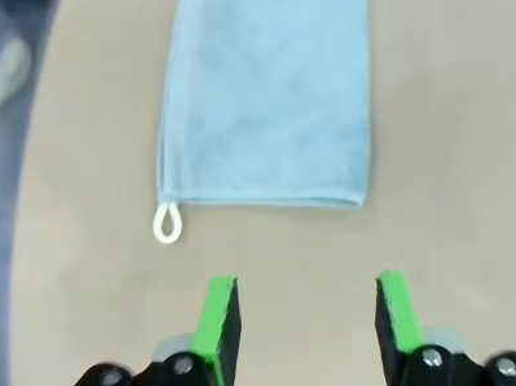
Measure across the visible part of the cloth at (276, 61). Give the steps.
Physical span ≈ 18.1 cm
Edges: (168, 57), (368, 66)
Span in the image = √((368 - 168)² + (66 - 57)²) = 200 px
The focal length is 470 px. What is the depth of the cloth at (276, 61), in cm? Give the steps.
Depth = focal length · physical span / span in the image = 470 · 18.1 / 200 = 42.5 cm
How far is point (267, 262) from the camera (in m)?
0.370
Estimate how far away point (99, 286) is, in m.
0.343
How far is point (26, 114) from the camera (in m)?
1.220
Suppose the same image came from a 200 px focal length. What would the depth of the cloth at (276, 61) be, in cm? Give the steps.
Depth = focal length · physical span / span in the image = 200 · 18.1 / 200 = 18.1 cm
